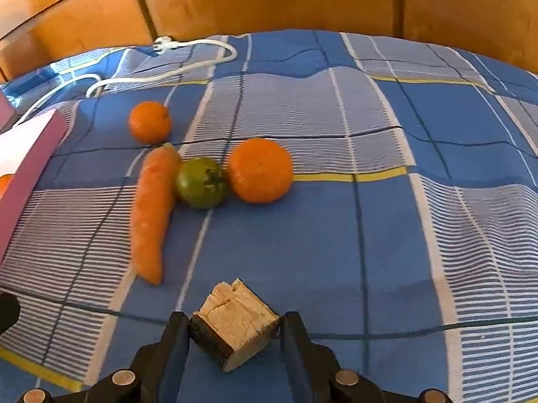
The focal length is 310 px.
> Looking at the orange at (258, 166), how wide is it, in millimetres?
39 millimeters
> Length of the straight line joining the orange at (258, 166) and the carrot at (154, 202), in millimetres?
66 millimeters
